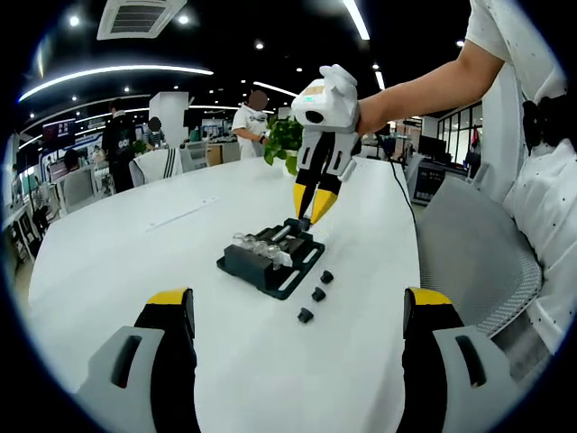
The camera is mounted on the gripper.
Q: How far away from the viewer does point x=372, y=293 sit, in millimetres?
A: Estimated at 246 millimetres.
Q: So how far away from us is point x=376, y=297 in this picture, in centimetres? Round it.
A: About 24 centimetres.
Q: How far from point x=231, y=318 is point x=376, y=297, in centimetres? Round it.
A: roughly 20 centimetres
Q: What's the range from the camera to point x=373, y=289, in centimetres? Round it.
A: Close to 25 centimetres.
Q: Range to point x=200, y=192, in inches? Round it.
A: It's roughly 26 inches from the lens.
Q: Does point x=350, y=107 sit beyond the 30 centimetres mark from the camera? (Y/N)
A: N
